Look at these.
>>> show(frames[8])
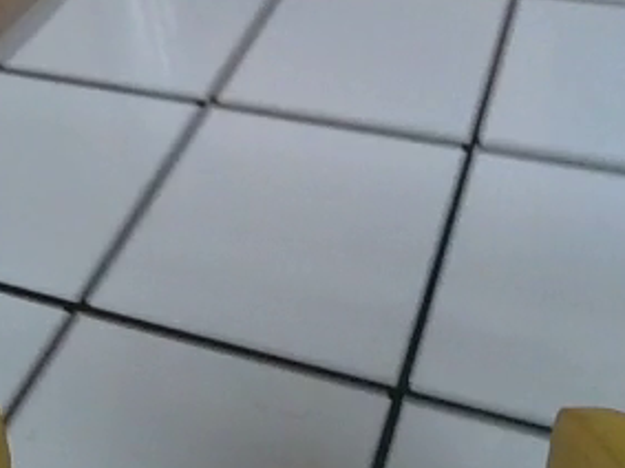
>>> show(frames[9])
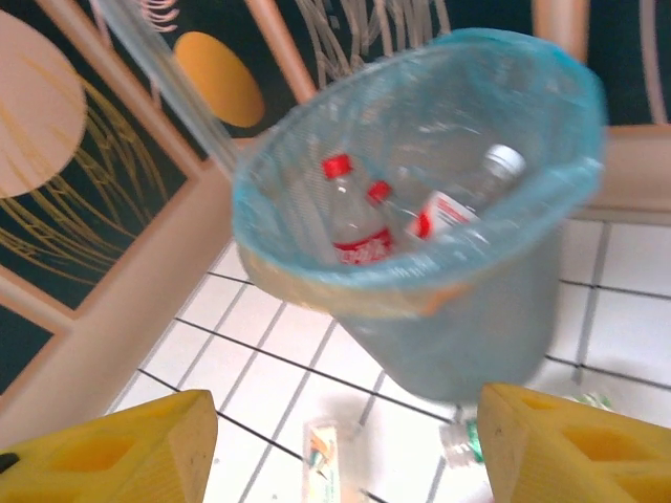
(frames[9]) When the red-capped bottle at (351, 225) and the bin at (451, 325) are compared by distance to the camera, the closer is the bin.
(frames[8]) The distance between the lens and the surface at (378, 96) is 324 millimeters.
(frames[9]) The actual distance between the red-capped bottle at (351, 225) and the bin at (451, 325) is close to 172 millimeters.
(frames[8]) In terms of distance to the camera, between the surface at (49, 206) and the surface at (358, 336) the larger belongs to the surface at (49, 206).
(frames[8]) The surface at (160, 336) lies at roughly 257 millimeters from the camera.
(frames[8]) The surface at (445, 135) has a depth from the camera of 307 millimeters.
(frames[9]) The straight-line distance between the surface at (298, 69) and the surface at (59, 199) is 412 millimeters.
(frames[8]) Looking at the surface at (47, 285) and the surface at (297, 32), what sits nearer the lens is the surface at (47, 285).
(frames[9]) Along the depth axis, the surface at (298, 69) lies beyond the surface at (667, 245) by 137 millimeters.
